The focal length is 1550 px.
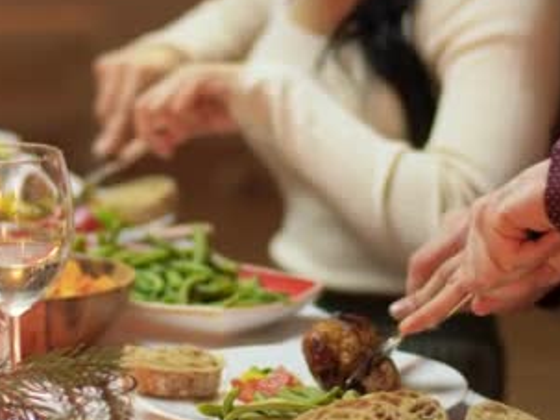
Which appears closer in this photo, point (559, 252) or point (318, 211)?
point (559, 252)

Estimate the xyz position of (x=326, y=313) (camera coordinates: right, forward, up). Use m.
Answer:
(0.05, 1.71, -0.11)

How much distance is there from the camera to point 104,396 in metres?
1.01

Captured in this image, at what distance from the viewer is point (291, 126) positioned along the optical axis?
2.12 metres

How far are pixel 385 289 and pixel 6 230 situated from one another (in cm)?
102

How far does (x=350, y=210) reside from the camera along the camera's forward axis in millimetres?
2121

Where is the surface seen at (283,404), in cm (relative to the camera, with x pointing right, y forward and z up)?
(0, 126, -16)

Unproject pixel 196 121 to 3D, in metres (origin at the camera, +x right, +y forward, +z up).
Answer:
(-0.12, 2.20, 0.13)

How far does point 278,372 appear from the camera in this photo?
136cm

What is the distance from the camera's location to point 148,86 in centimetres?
249

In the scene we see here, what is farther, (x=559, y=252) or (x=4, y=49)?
(x=4, y=49)

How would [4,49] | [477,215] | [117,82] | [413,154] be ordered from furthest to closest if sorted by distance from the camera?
[4,49]
[117,82]
[413,154]
[477,215]

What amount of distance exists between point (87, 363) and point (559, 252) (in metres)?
0.46

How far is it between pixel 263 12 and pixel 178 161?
307cm

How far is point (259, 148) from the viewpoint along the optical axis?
7.61ft

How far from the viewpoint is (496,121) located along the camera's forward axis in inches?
82.3

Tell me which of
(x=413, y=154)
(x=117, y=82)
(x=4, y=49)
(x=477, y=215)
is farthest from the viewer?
(x=4, y=49)

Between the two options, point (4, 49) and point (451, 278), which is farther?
point (4, 49)

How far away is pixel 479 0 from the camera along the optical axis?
84.8 inches

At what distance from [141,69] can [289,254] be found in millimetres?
392

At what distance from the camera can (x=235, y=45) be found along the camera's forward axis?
2.71m

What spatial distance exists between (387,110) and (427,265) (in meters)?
0.83

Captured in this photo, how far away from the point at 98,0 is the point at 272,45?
338cm
